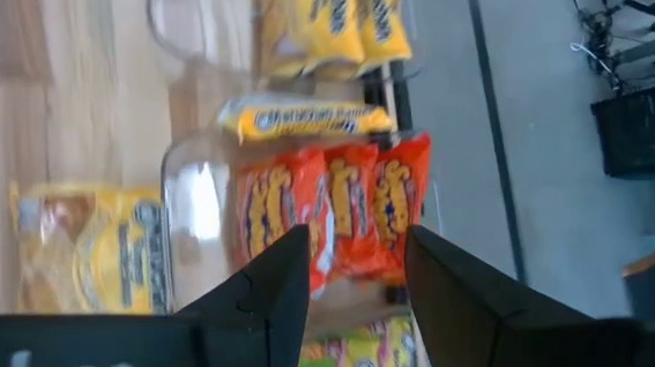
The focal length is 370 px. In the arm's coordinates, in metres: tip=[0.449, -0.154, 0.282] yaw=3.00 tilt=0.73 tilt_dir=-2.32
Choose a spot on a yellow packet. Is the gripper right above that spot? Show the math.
Yellow packet: pixel (89, 227)
Spot straight below the gripper: (200, 253)
Error right in the picture ≈ -0.091 m
Error up in the picture ≈ 0.018 m
Picture right, in the arm's axes = (cos(yaw), sin(yaw)) = (cos(3.00), sin(3.00)) = (-0.990, 0.141)
Picture up, in the arm's axes = (-sin(yaw), cos(yaw)) = (-0.141, -0.990)
Move = error right · picture right + error up · picture up = -0.091 · (-0.990, 0.141) + 0.018 · (-0.141, -0.990) = (0.088, -0.031) m
Goal = tip + move = (0.449, -0.154) + (0.088, -0.031) = (0.537, -0.185) m
Distance to move = √(0.088² + (-0.031)²) = 0.093 m
Lined up (within 0.02 m)? 0.093 ≥ 0.02, so no
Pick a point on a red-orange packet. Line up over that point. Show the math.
Red-orange packet: pixel (281, 185)
Spot straight below the gripper: (200, 253)
Error right in the picture ≈ 0.046 m
Error up in the picture ≈ 0.055 m
Picture right, in the arm's axes = (cos(yaw), sin(yaw)) = (cos(3.00), sin(3.00)) = (-0.990, 0.141)
Picture up, in the arm's axes = (-sin(yaw), cos(yaw)) = (-0.141, -0.990)
Move = error right · picture right + error up · picture up = 0.046 · (-0.990, 0.141) + 0.055 · (-0.141, -0.990) = (-0.053, -0.048) m
Goal = tip + move = (0.449, -0.154) + (-0.053, -0.048) = (0.396, -0.202) m
Distance to move = √((-0.053)² + (-0.048)²) = 0.072 m
Lined up to begin with (within 0.02 m)? 0.072 ≥ 0.02, so no
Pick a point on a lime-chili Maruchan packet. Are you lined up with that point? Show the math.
Lime-chili Maruchan packet: pixel (263, 117)
Spot straight below the gripper: (200, 253)
Error right in the picture ≈ 0.024 m
Error up in the picture ≈ 0.103 m
Picture right, in the arm's axes = (cos(yaw), sin(yaw)) = (cos(3.00), sin(3.00)) = (-0.990, 0.141)
Picture up, in the arm's axes = (-sin(yaw), cos(yaw)) = (-0.141, -0.990)
Move = error right · picture right + error up · picture up = 0.024 · (-0.990, 0.141) + 0.103 · (-0.141, -0.990) = (-0.038, -0.099) m
Goal = tip + move = (0.449, -0.154) + (-0.038, -0.099) = (0.411, -0.253) m
Distance to move = √((-0.038)² + (-0.099)²) = 0.106 m
Lined up (within 0.02 m)? 0.106 ≥ 0.02, so no
